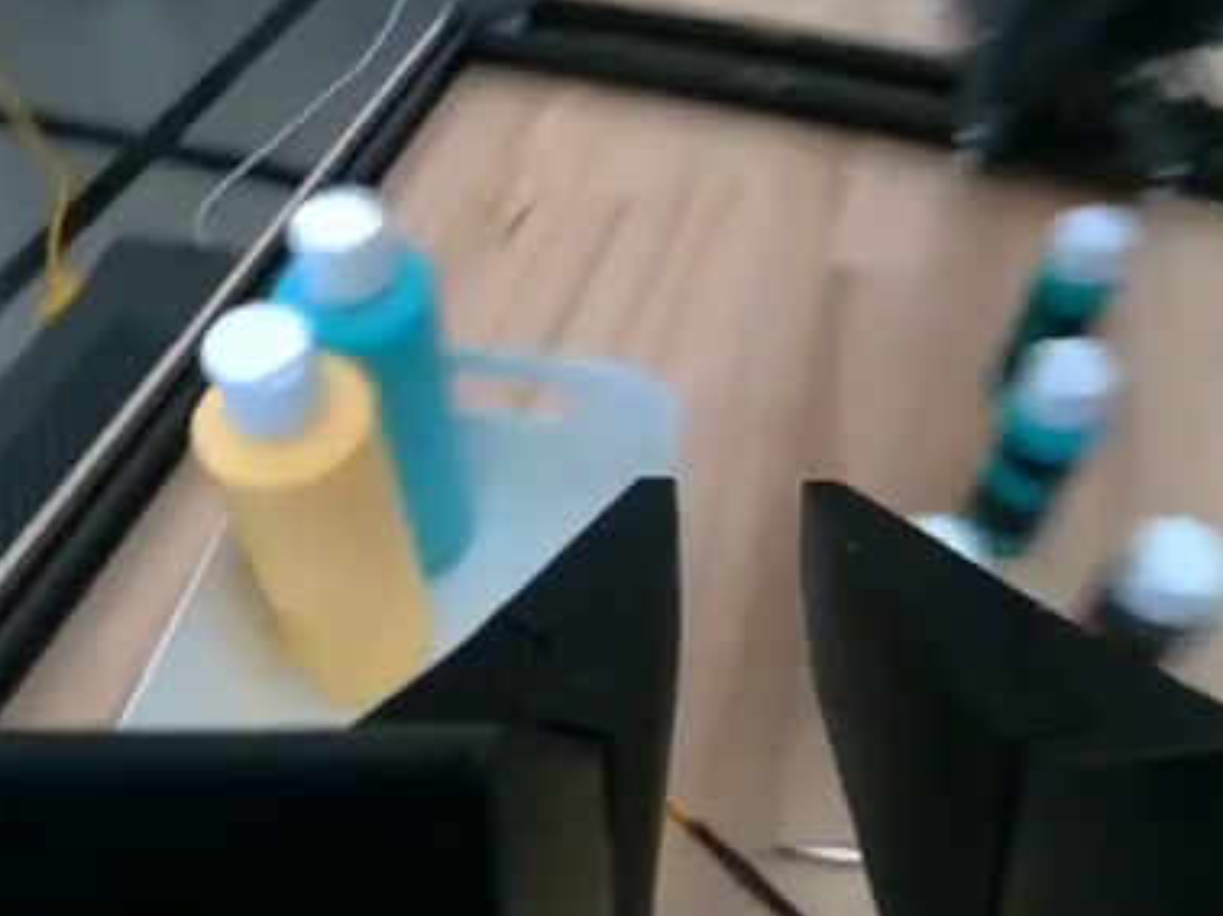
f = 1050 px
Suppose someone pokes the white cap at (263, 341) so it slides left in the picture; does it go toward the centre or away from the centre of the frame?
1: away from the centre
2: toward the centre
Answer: 1: away from the centre
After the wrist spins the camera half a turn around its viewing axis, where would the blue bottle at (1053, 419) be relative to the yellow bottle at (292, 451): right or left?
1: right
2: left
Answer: 2: left
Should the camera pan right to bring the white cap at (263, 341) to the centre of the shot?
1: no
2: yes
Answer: 1: no
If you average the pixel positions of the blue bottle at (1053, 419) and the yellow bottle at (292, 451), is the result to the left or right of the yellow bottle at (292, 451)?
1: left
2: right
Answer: 2: right
